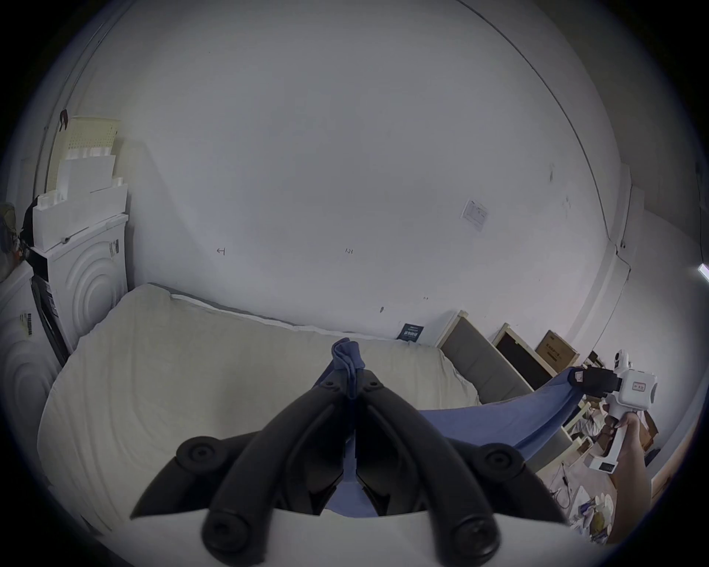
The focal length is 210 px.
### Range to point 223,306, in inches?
39.5in

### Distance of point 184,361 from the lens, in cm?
57.0cm

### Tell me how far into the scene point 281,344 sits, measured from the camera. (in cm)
91.5cm

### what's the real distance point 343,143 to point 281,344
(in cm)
98.9cm

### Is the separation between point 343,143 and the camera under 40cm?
no

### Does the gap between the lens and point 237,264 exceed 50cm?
yes

